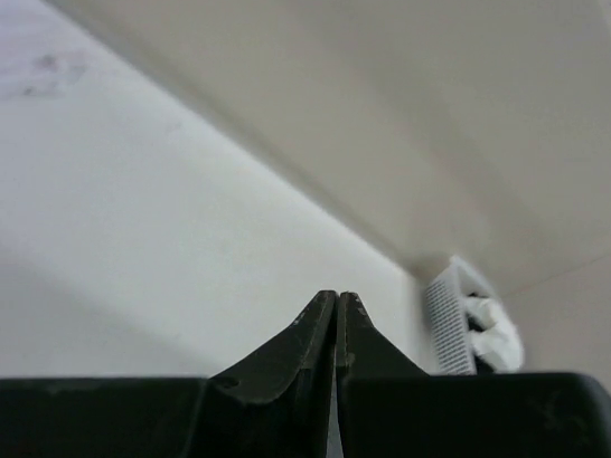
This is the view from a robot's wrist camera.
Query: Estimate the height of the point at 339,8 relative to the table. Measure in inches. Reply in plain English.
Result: It's 10.5in up.
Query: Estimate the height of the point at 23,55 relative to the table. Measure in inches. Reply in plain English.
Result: Its height is 0.6in.
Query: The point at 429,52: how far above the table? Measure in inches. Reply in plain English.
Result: It's 12.7in up.
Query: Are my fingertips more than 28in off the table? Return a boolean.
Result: False
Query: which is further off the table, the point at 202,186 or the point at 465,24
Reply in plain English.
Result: The point at 465,24 is higher.
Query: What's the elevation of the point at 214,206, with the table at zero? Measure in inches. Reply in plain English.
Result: It's 0.0in up.
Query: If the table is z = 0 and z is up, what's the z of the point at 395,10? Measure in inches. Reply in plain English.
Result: Its height is 12.7in.
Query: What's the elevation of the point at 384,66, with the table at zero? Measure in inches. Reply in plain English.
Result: Its height is 10.3in.
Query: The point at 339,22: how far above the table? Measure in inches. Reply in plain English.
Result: Its height is 10.0in.
